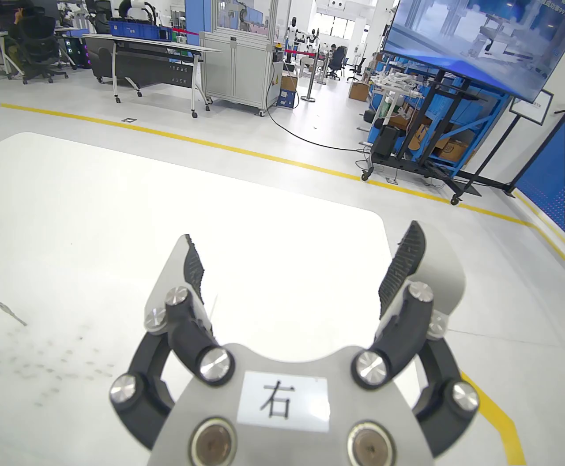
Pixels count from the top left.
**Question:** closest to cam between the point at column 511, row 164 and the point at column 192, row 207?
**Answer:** The point at column 192, row 207

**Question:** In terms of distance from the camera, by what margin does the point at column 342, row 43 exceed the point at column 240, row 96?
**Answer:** 270 centimetres

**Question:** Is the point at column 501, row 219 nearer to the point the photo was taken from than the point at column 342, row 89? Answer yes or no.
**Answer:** Yes

